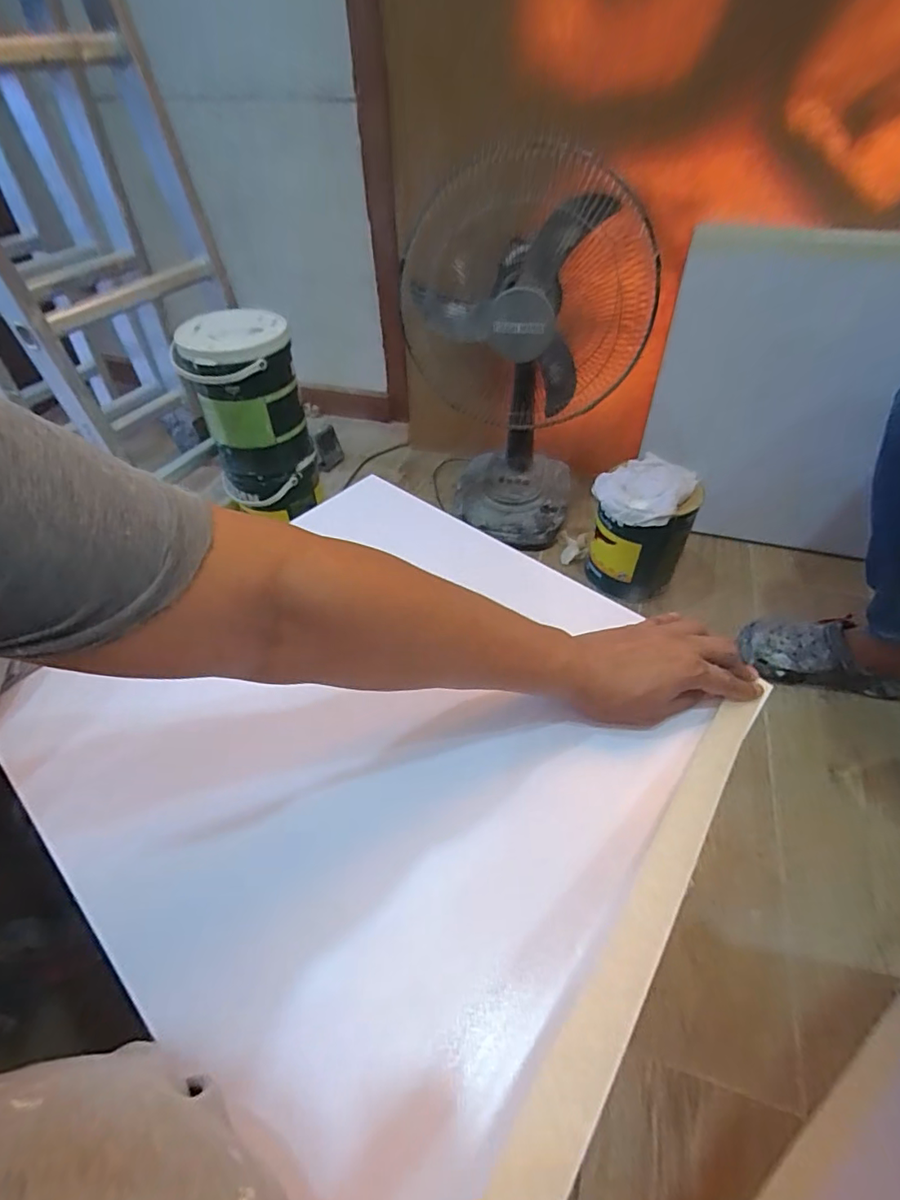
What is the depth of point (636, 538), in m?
0.869
